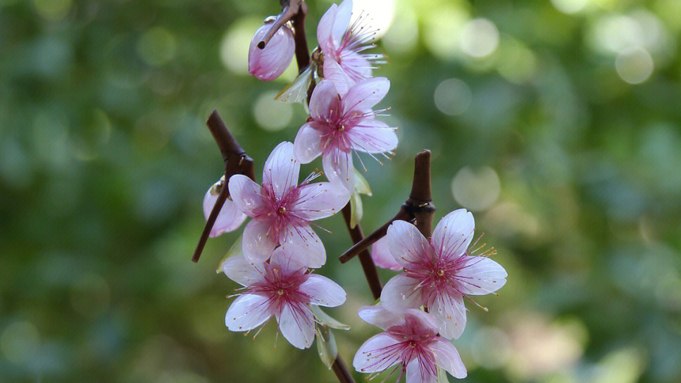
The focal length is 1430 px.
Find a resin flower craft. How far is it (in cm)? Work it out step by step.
Position in the image: (439, 270)
Opposite edges: (389, 229), (477, 296)
Apparent size = √((477 - 389)² + (296 - 229)²) = 111 px
Physical size ≈ 3.4 cm
Distance from the camera = focal length × physical size / apparent size = 1430 × 3.4 / 111 = 43.8 cm
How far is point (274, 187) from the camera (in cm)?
43.6
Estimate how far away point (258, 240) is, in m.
0.439
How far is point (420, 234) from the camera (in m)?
0.435
